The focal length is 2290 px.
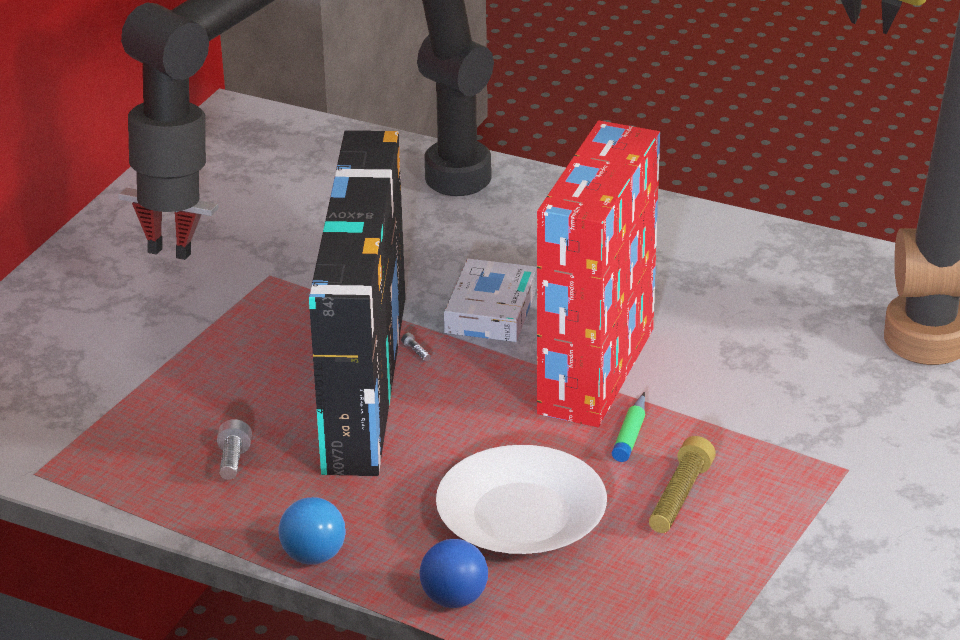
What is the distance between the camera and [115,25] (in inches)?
94.41

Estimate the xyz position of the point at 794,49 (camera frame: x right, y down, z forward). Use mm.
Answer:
(556, -478, 4054)

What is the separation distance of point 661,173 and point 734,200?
0.140m

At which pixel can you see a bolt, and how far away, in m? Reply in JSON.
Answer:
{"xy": [415, 346], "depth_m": 2.195}

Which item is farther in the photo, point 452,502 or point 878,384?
point 878,384

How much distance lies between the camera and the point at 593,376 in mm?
2069

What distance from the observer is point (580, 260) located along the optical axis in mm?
2003

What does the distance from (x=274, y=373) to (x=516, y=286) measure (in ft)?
0.836

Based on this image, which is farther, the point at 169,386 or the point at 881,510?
the point at 169,386

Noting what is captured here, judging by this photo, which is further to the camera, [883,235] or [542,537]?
[883,235]

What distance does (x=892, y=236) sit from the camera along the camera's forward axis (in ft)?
11.660

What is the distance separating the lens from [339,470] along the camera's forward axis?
2.046 meters

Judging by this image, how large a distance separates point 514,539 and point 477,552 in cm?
8.7

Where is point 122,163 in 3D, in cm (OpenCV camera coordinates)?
(-38.6, -16.9, 247.7)

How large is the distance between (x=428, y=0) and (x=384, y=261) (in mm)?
365

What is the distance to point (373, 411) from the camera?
6.579 feet

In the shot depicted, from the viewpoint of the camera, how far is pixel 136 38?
6.763 ft

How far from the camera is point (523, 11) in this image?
4189 mm
